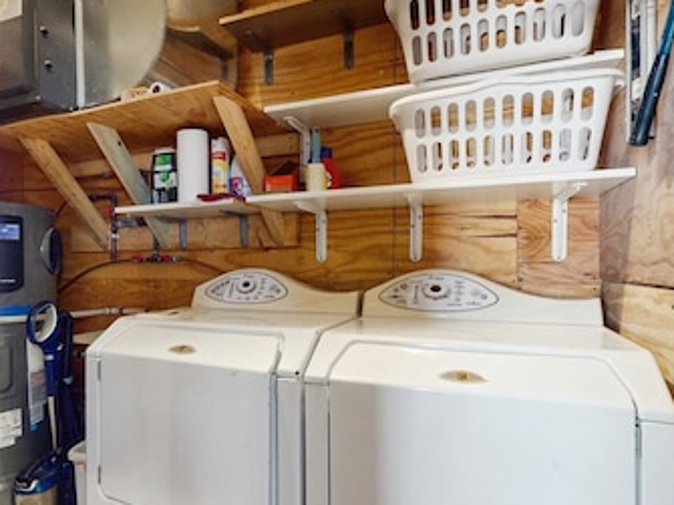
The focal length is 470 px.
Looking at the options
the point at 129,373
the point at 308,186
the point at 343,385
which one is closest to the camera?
the point at 343,385

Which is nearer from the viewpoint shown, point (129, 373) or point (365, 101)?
point (129, 373)

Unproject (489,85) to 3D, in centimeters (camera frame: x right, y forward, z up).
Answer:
(35, 125, 41)

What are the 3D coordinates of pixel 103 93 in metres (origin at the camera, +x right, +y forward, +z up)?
(-0.92, 1.71, 0.62)

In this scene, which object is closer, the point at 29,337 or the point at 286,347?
the point at 286,347

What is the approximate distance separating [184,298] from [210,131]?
75cm

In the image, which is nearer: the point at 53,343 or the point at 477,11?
the point at 477,11

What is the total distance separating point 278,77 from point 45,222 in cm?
119

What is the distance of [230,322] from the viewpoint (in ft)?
4.70

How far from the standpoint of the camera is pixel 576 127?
1.26 meters

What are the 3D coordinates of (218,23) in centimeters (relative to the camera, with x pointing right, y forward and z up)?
(-49, 182, 91)

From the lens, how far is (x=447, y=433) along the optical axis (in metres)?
1.01

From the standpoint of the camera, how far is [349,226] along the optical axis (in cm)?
186

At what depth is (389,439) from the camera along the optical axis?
104 cm

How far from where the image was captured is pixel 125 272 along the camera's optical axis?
6.94 ft

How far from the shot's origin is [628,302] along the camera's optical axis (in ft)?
4.44

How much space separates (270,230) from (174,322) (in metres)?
0.59

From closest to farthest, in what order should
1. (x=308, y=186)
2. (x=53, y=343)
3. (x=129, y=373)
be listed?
(x=129, y=373), (x=308, y=186), (x=53, y=343)

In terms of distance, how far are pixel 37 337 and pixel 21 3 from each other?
130 centimetres

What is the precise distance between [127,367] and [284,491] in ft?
1.87

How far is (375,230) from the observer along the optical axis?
1833 mm

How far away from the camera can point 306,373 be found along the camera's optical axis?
3.71ft

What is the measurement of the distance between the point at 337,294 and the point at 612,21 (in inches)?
43.8
